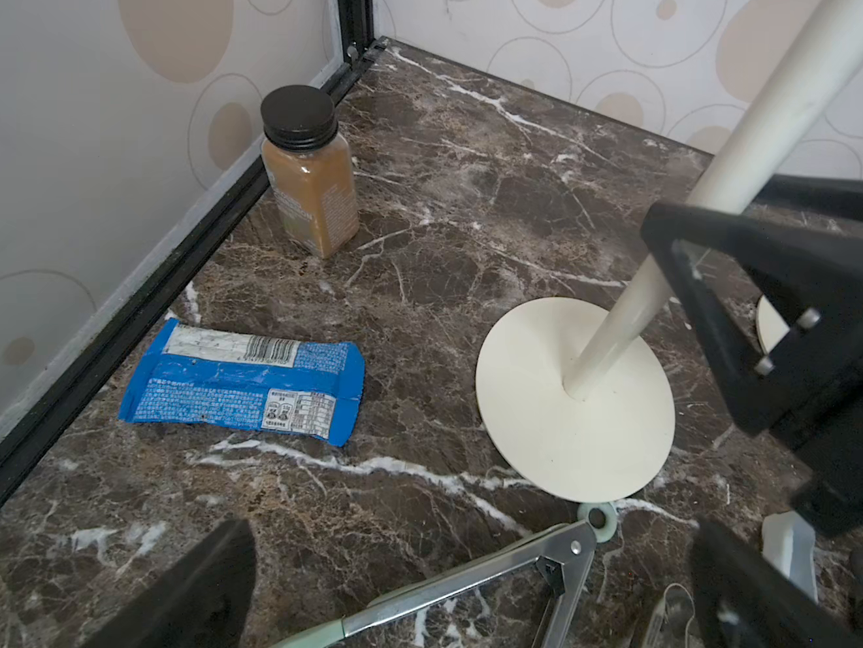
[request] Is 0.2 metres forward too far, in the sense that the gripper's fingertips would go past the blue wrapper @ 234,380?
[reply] yes
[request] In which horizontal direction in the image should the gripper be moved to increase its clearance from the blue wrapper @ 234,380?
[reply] right
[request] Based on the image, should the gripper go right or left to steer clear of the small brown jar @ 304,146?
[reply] right
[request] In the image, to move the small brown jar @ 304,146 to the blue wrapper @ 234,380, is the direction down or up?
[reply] down
